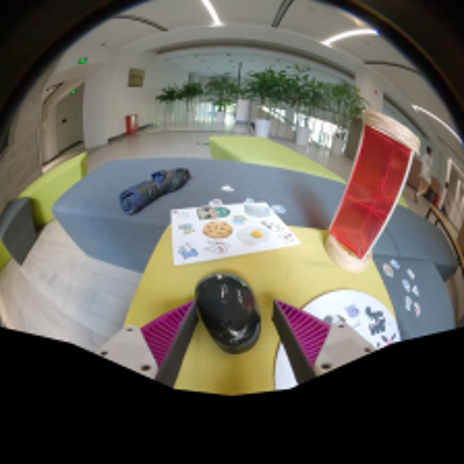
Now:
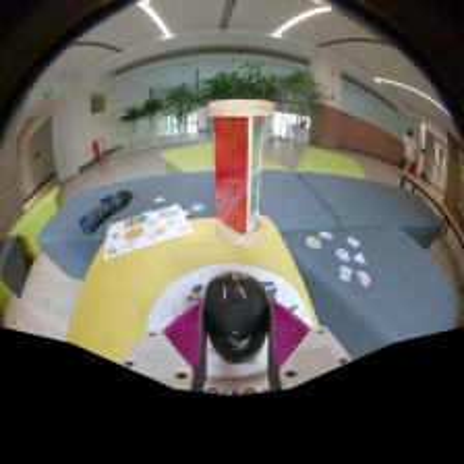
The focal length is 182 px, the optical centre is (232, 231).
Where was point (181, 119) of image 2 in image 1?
[220, 107]
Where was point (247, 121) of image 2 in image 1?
[410, 152]
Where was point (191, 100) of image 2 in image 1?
[233, 91]
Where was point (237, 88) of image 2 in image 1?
[284, 87]
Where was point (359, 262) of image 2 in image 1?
[415, 293]
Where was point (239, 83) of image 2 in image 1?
[287, 83]
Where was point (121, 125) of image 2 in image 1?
[157, 103]
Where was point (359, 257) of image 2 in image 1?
[415, 289]
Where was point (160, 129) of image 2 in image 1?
[197, 114]
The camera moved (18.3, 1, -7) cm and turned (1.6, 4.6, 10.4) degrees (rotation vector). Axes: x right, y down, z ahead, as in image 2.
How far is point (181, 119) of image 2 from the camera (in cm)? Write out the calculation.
Same point in image 1: (220, 107)
Lens distortion: too large to triangulate
Depth by eye ≈ 484.1 cm
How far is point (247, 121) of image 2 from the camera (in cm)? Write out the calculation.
Same point in image 1: (410, 152)
Lens distortion: too large to triangulate
Depth by eye ≈ 21.2 cm
